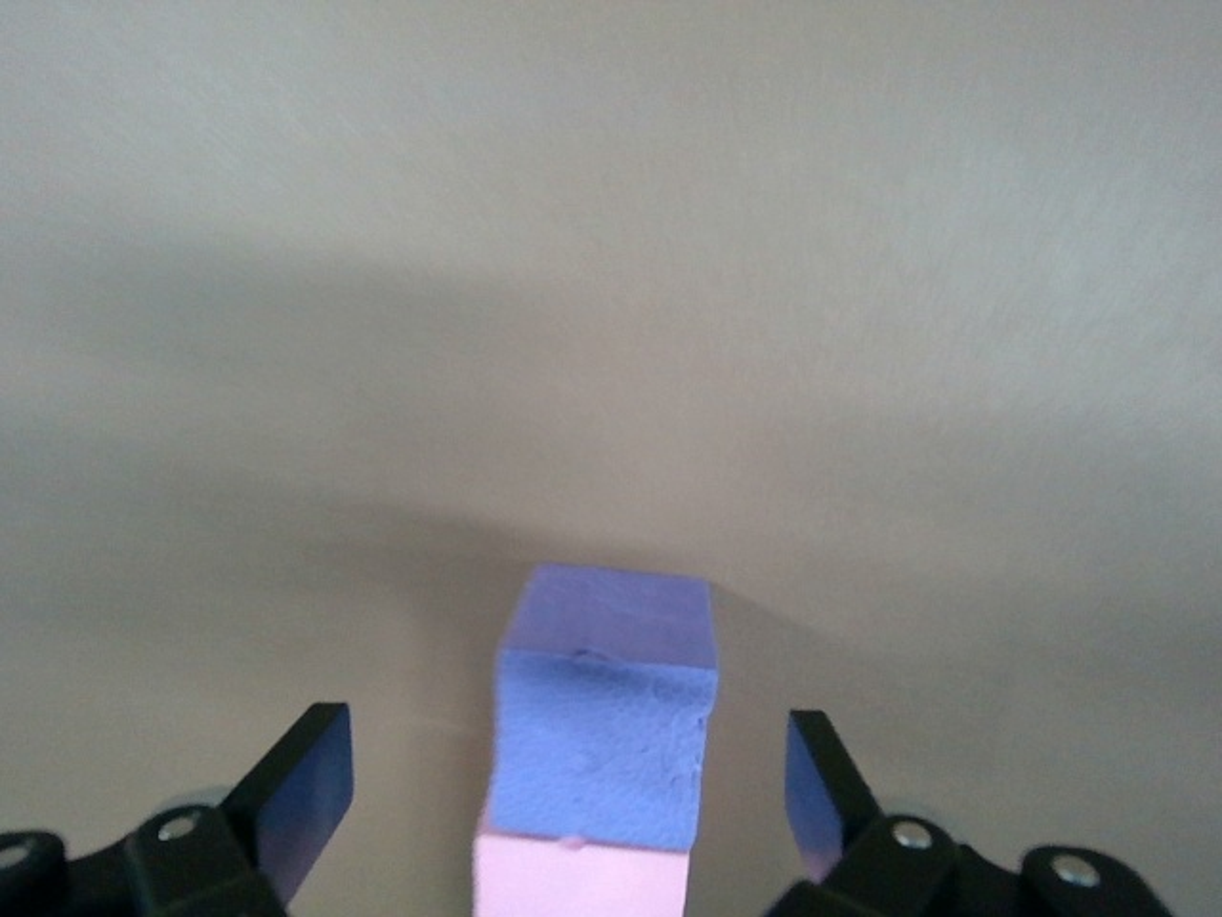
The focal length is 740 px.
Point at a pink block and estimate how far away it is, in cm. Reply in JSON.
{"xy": [579, 883], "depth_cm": 19.6}
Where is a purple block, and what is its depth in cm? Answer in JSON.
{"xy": [606, 711], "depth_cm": 18.3}
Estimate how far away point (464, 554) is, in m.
0.248
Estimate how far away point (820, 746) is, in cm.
13.3
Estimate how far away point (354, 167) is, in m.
0.220
